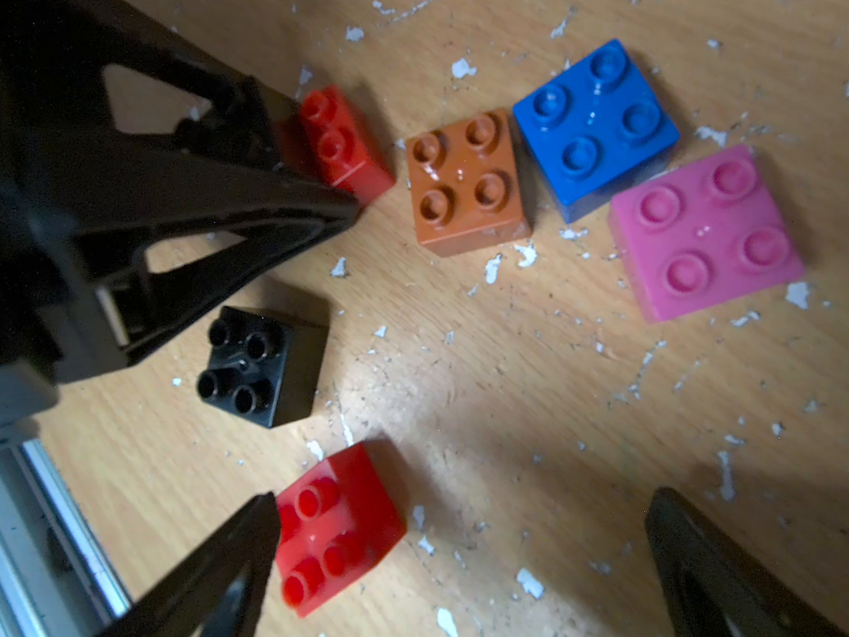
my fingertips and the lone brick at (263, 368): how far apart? Around 74 mm.
